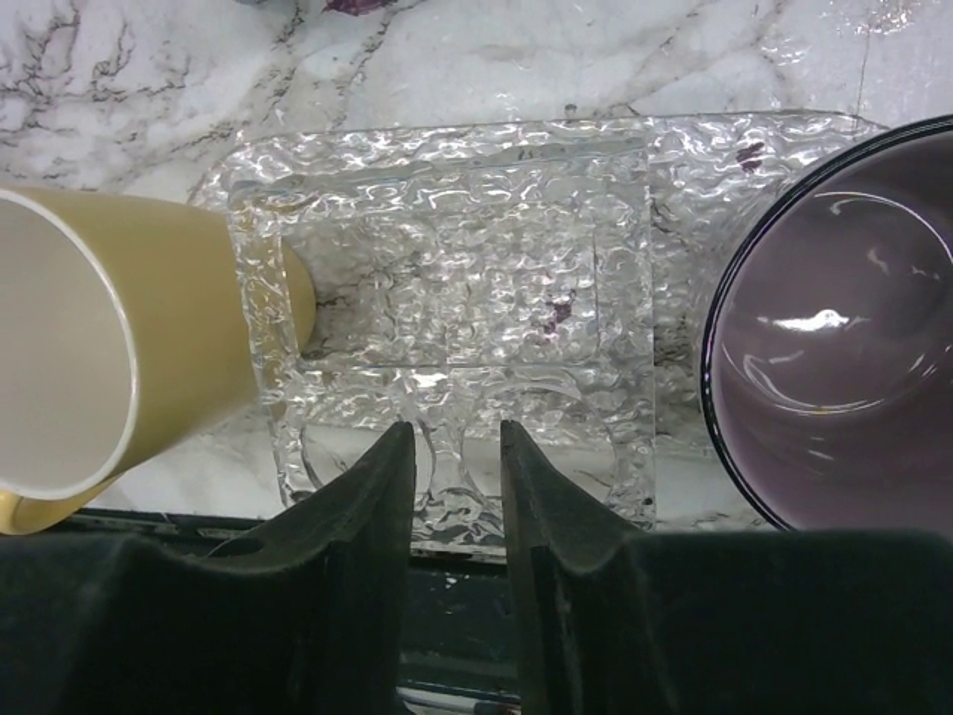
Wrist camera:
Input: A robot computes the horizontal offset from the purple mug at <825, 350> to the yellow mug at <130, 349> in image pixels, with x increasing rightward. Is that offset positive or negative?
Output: negative
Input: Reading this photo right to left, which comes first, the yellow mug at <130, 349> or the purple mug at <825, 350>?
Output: the purple mug
